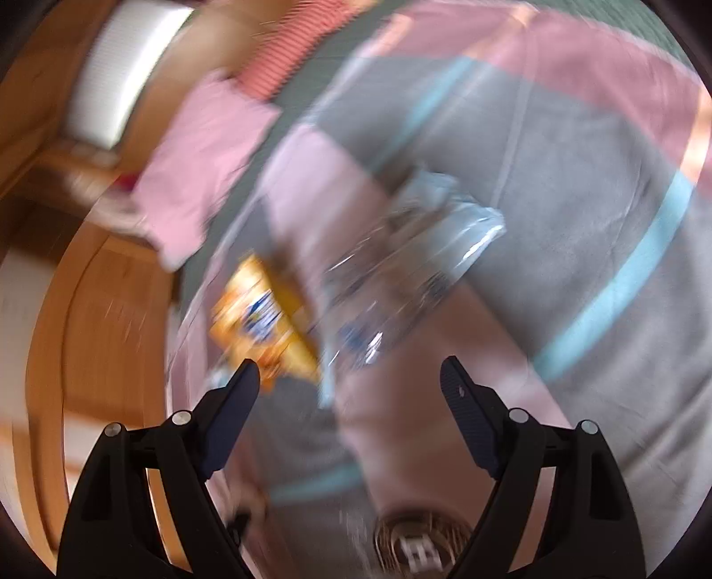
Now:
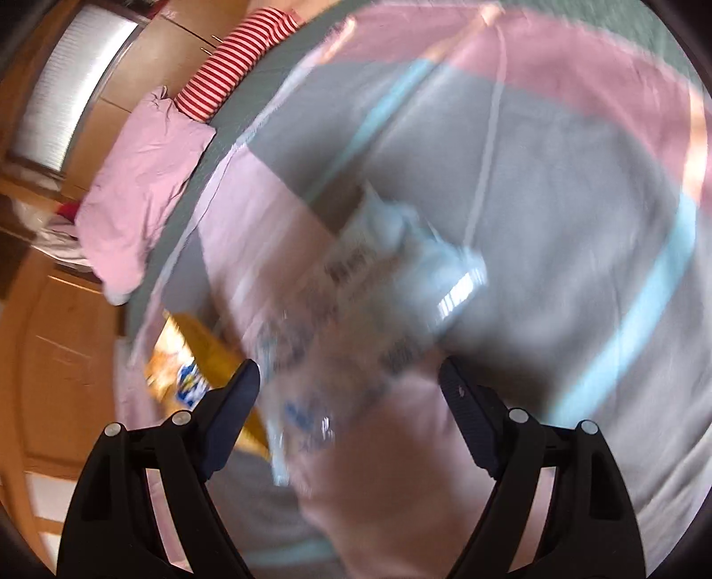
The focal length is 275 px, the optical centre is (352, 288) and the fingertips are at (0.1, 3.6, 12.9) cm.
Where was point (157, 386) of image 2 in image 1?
[222, 322]
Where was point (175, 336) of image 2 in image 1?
[247, 277]
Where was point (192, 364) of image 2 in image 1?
[261, 299]
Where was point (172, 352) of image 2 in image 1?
[242, 291]
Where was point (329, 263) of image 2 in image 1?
[386, 220]
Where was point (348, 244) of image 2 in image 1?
[402, 206]
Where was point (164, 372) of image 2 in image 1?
[232, 309]
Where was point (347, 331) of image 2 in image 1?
[397, 268]
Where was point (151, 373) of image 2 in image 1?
[218, 311]
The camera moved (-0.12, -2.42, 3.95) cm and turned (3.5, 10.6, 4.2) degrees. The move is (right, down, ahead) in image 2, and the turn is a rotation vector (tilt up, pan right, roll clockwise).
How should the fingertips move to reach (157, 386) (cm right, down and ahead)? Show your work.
Same point in image 1: (222, 322)
Lens distortion: too large to triangulate
Estimated depth ~ 16.0 cm
Right of the camera ~ -14.9 cm
Down from the camera ~ 7.4 cm
From the fingertips = (right, down, depth) - fingertips = (-14.9, 7.4, 16.0) - (0.1, 3.6, 12.9) = (-15.0, 3.8, 3.1) cm
Would the fingertips close on that exact spot? no
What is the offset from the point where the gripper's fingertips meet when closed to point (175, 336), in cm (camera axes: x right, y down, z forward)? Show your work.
Same point in image 1: (247, 277)
Lens distortion: too large to triangulate
Estimated depth ~ 15.5 cm
Right of the camera ~ -12.0 cm
Down from the camera ~ 3.2 cm
From the fingertips = (right, down, depth) - fingertips = (-12.0, 3.2, 15.5) - (0.1, 3.6, 12.9) = (-12.1, -0.4, 2.6) cm
Would the fingertips close on that exact spot? no
